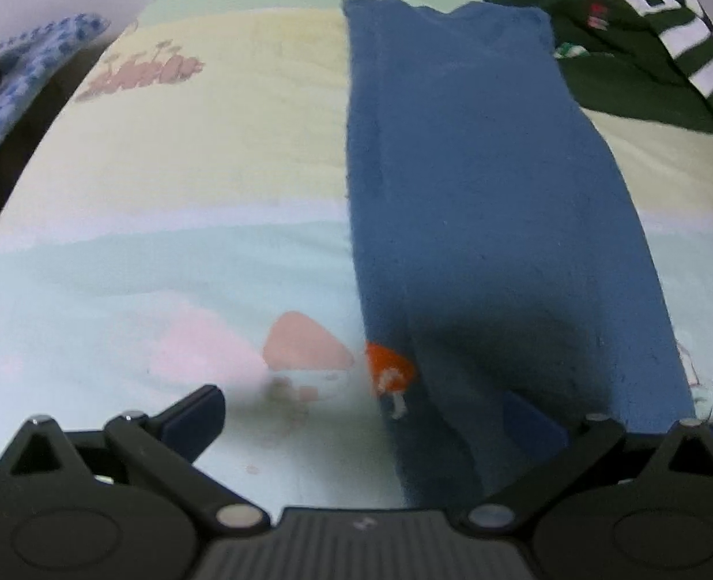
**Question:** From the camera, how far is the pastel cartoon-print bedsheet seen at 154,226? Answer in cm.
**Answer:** 23.8 centimetres

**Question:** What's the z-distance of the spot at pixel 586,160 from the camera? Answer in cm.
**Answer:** 25.3 centimetres

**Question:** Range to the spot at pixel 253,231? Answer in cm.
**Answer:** 24.0 centimetres

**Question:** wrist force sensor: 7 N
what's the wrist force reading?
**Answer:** The wrist force sensor reads 7 N.

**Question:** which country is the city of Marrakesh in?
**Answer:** Morocco

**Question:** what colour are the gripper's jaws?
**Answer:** The gripper's jaws are mostly black.

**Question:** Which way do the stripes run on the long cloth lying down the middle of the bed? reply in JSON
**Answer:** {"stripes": null, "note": "the long cloth in the middle is plain blue, not striped"}

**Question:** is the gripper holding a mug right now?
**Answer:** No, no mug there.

